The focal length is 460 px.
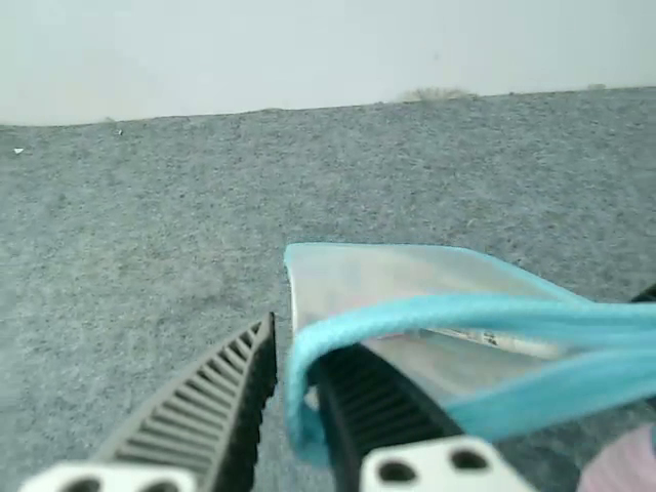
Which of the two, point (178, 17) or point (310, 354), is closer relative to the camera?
point (310, 354)

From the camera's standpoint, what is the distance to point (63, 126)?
509 mm

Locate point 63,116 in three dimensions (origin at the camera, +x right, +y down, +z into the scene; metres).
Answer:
(-0.290, -0.145, 0.511)

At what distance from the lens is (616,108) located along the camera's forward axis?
0.436 meters

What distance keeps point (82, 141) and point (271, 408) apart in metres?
0.376

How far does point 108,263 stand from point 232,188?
119 mm

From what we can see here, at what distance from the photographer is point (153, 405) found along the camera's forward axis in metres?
0.091

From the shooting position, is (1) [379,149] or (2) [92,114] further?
(2) [92,114]

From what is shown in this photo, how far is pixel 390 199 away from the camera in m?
0.378

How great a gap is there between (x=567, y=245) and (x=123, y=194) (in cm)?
36.3

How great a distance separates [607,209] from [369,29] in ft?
0.865

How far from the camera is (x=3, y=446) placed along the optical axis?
0.256 meters

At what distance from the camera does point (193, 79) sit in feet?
1.576

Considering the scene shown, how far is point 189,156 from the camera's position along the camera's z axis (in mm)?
450

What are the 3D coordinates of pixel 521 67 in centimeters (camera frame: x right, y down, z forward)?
(19.2, -17.8, 45.7)

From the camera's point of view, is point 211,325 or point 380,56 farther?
point 380,56

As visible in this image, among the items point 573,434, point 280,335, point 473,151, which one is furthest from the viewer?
point 473,151

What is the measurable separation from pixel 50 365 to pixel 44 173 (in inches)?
9.26

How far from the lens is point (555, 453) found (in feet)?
0.740

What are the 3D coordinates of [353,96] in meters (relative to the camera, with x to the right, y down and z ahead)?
(0.028, -0.158, 0.486)

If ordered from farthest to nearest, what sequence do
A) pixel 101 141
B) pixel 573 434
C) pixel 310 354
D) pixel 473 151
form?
pixel 101 141, pixel 473 151, pixel 573 434, pixel 310 354

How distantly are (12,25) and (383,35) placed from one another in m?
0.359

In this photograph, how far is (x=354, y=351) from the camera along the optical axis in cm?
11.3
